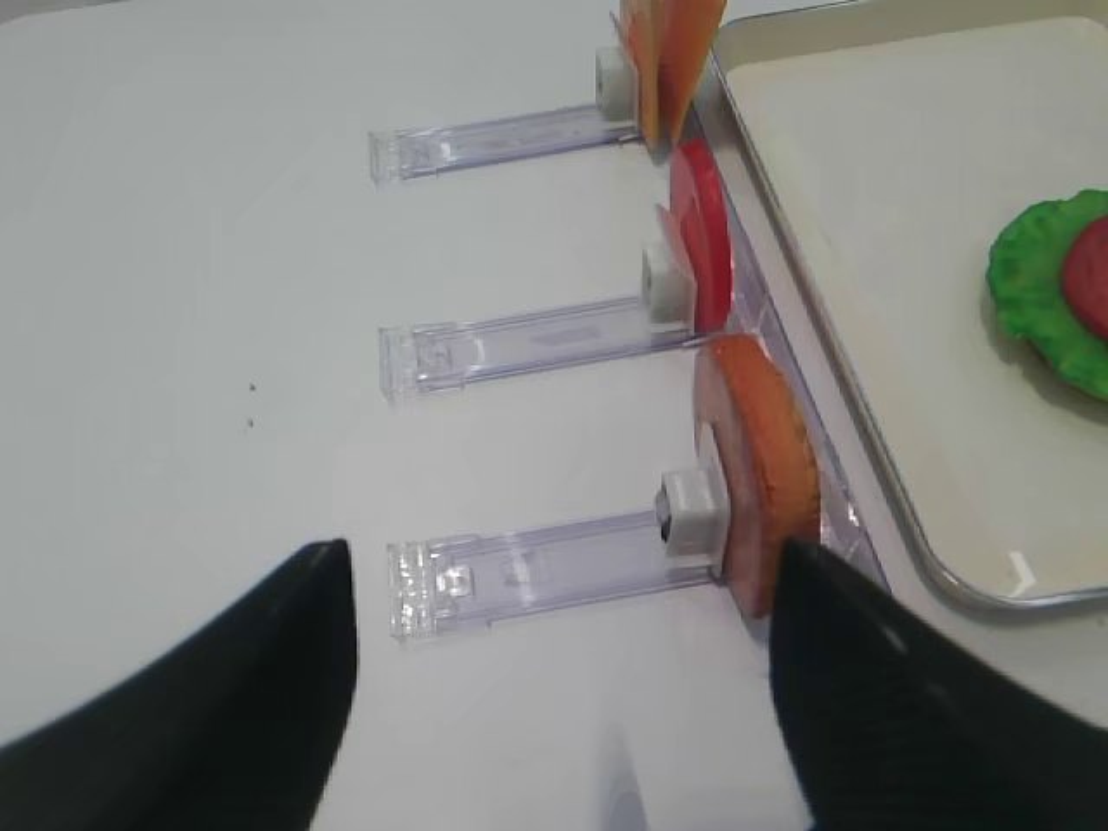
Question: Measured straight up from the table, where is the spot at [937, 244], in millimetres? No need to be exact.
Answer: It's 0 millimetres up.

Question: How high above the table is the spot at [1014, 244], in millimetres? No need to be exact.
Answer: It's 20 millimetres up.

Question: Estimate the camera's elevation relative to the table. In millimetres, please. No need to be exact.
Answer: The camera is at 314 millimetres.

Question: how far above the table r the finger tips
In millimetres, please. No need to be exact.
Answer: The drop is 200 millimetres.

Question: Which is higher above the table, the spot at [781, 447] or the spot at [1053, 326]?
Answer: The spot at [781, 447] is higher.

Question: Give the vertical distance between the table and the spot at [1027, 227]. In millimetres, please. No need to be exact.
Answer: It's 20 millimetres up.

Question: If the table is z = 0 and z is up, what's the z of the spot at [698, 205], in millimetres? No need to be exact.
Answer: Its height is 72 millimetres.

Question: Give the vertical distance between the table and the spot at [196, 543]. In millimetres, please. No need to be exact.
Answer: Its height is 0 millimetres.

